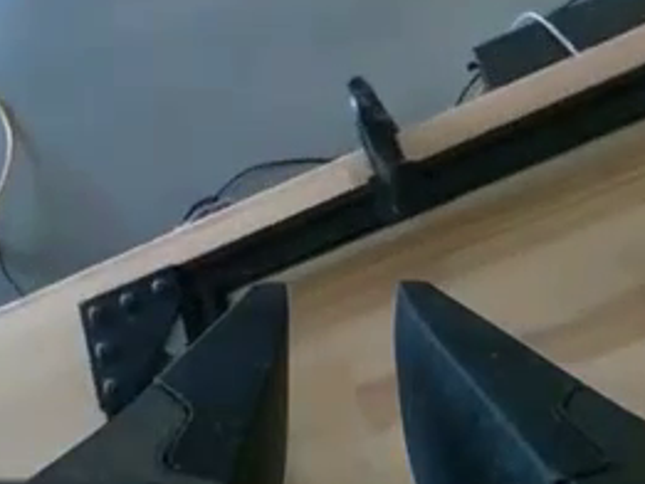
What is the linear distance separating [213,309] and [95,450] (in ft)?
1.178

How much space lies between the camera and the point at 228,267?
427mm

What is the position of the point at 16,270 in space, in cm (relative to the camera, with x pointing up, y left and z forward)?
(-5.5, 59.9, 153.4)

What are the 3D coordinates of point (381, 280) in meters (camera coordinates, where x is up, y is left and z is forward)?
(-0.019, -0.029, 0.414)

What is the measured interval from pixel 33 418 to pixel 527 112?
1.030 ft

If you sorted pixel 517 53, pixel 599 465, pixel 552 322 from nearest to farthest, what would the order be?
pixel 599 465 < pixel 552 322 < pixel 517 53

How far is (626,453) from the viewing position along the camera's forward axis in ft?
0.216

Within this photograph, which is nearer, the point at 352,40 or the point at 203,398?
the point at 203,398

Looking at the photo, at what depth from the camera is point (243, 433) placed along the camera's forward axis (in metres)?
0.066

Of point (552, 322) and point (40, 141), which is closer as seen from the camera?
point (552, 322)

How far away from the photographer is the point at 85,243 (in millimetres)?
1497

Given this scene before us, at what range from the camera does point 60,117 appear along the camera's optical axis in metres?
1.594

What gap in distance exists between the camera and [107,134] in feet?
5.077

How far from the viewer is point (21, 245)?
154.5 centimetres

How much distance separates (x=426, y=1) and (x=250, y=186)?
0.454m

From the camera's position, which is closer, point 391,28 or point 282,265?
point 282,265

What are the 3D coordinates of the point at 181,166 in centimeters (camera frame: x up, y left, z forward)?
(14.1, 26.5, 147.6)

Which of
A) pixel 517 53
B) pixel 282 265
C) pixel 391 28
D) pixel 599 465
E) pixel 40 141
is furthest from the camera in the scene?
pixel 40 141

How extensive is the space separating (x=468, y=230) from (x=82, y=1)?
147.1 centimetres

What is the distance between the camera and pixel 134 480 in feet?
0.192

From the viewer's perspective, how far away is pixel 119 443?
6.4 cm

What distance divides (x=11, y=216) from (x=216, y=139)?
46.0 centimetres

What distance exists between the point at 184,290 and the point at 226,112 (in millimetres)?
1092
